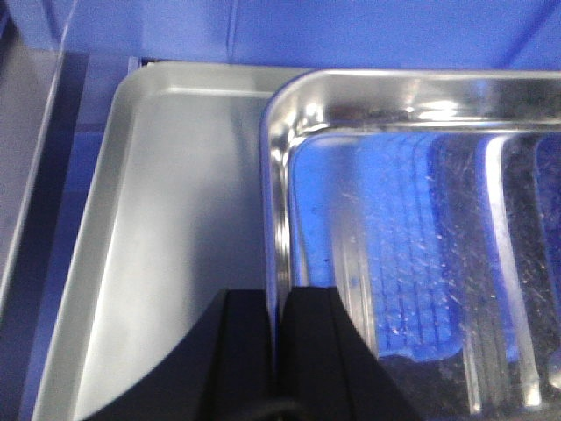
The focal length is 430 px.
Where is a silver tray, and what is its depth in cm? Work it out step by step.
Position in the image: (412, 192)
Endpoints: (411, 71), (411, 399)
Span in the image = 399 − 71 = 328 px
True span ≈ 15.2 cm
Depth = focal length × true span / span in the image = 430 × 15.2 / 328 = 19.9 cm
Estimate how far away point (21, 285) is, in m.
0.192
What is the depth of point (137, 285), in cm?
20.5
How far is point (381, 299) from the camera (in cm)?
19.7
